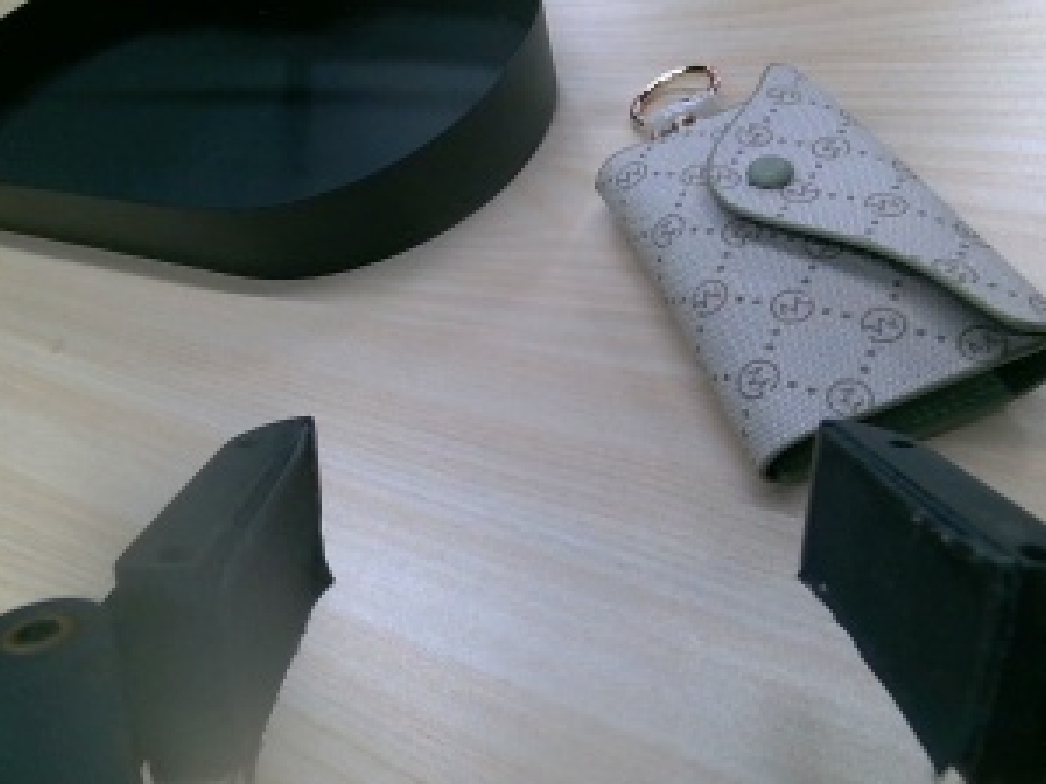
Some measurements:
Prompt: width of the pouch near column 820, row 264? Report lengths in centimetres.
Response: 6.1 centimetres

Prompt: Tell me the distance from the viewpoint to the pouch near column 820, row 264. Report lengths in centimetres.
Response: 16.3 centimetres

